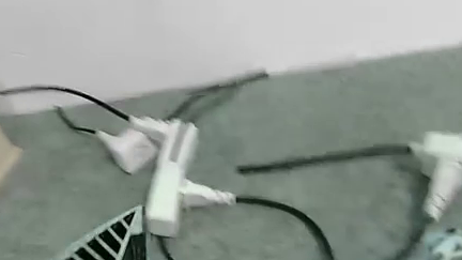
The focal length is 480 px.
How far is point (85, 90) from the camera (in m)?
0.549
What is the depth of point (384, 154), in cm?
35.7
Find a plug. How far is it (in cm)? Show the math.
Pixel: (131, 149)
Endpoints: (111, 155), (141, 134)
Apparent span = sqrt((141 - 111)^2 + (155 - 134)^2) = 37 px
Physical span: about 3.3 cm
Depth = focal length * physical span / apparent span = 480 * 3.3 / 37 = 42.8 cm
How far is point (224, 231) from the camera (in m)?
0.351
